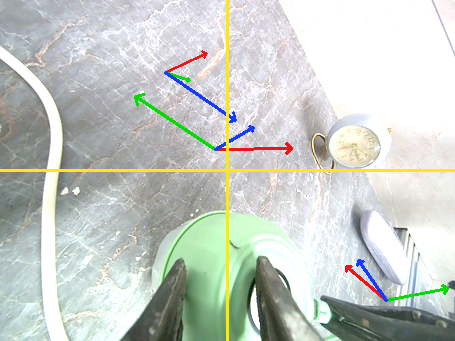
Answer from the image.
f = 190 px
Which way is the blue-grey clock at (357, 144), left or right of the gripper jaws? Right
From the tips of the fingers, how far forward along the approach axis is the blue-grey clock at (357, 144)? 8.7in
